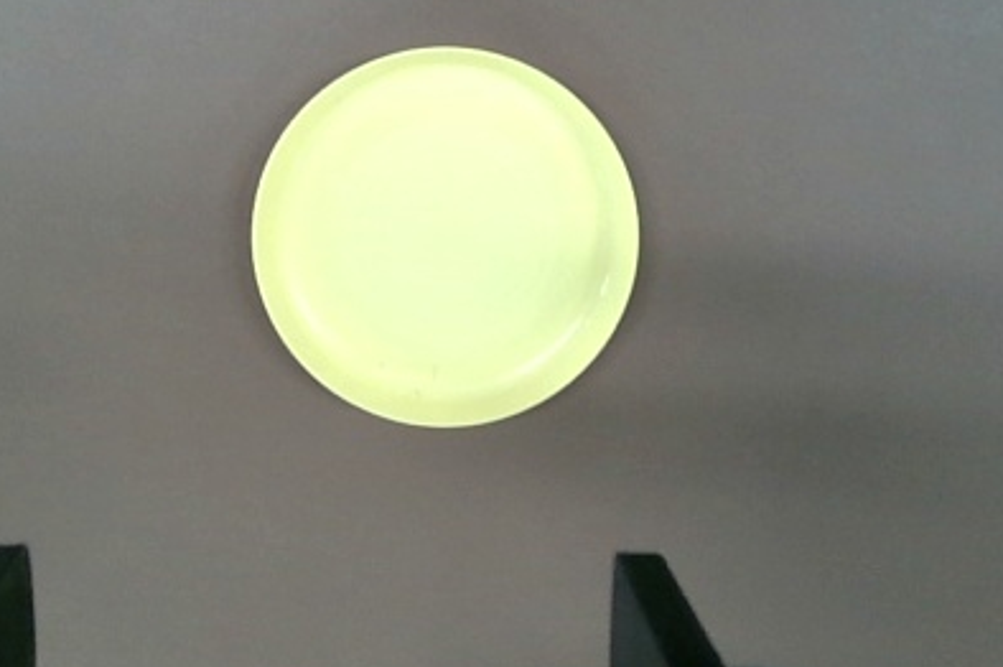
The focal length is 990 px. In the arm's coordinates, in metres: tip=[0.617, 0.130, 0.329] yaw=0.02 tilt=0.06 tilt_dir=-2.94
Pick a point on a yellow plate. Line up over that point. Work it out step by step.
Yellow plate: at (446, 225)
Going straight down, the gripper lands at: (407, 253)
Error right in the picture ≈ 0.019 m
Error up in the picture ≈ 0.014 m
Picture right, in the arm's axes = (cos(yaw), sin(yaw)) = (cos(0.02), sin(0.02)) = (1.000, 0.020)
Picture up, in the arm's axes = (-sin(yaw), cos(yaw)) = (-0.020, 1.000)
Move = error right * picture right + error up * picture up = 0.019 * (1.000, 0.020) + 0.014 * (-0.020, 1.000) = (0.019, 0.014) m
Target = tip + move = (0.617, 0.130) + (0.019, 0.014) = (0.636, 0.144) m
Length of the move = sqrt(0.019^2 + 0.014^2) = 0.024 m
Lined up to begin with (within 0.02 m)? 0.024 >= 0.02, so no
